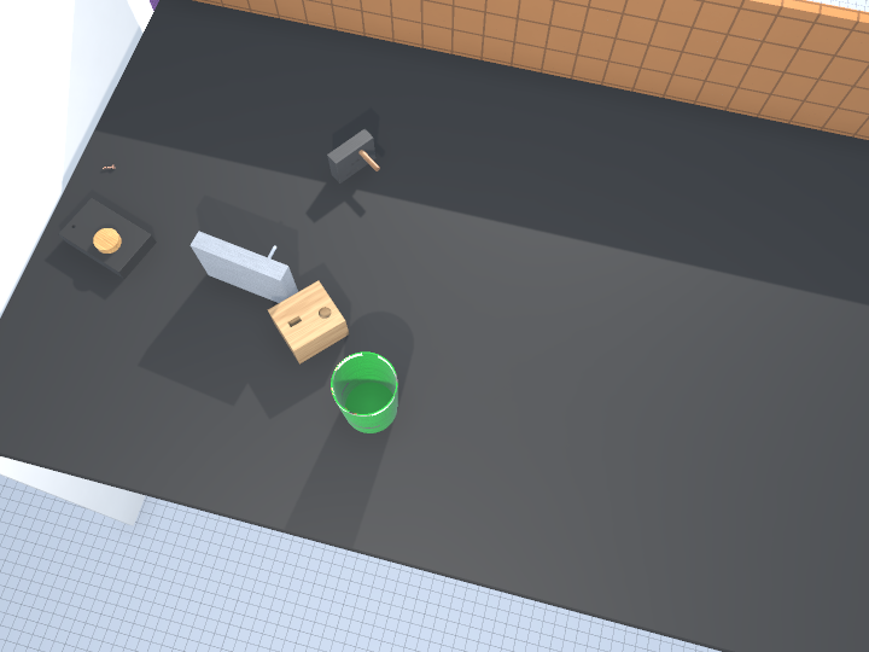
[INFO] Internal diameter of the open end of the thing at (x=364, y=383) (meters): 0.083 m
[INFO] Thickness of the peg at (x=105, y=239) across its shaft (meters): 0.038 m
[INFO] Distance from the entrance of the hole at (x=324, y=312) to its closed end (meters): 0.008 m
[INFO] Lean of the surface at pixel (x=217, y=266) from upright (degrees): 0 degrees
